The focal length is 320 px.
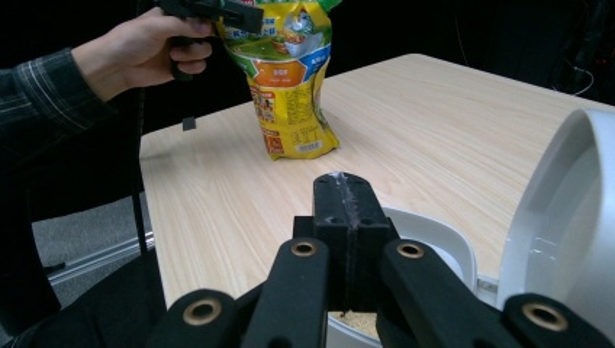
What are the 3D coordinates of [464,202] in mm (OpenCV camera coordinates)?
(157, 28, 313)

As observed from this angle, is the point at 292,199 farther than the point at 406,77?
No

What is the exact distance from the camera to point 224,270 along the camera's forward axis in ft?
0.913

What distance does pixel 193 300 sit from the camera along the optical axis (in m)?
0.056

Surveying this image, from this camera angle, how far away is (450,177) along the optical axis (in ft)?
1.133

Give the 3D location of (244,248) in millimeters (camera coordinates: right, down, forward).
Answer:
(-59, 70, 296)

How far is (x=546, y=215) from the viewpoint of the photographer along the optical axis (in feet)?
0.388

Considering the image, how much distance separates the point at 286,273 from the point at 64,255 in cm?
149.6

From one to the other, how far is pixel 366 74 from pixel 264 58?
1.105ft

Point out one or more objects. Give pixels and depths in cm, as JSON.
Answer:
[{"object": "pouch", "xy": [290, 80], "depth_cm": 34.3}]

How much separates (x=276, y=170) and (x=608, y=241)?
0.348 metres

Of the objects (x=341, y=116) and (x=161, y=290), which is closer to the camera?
(x=161, y=290)

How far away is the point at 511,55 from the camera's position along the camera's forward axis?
1275mm

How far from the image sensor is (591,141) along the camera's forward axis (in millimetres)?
96

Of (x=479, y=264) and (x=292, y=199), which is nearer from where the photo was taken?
(x=479, y=264)

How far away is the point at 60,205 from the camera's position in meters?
1.115

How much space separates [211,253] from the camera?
0.295 meters
